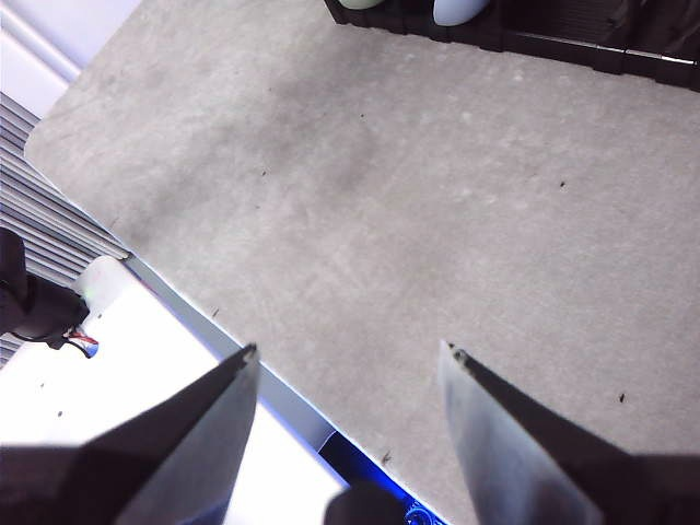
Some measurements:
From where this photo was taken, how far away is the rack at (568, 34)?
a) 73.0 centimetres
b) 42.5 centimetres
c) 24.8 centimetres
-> b
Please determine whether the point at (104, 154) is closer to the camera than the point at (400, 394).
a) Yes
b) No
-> b
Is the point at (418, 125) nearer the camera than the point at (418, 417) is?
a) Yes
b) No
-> b
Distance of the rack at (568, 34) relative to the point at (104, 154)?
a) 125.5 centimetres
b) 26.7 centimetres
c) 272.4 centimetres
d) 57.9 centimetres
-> d
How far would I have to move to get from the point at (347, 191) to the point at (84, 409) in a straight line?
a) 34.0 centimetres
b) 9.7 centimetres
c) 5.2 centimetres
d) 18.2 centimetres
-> a
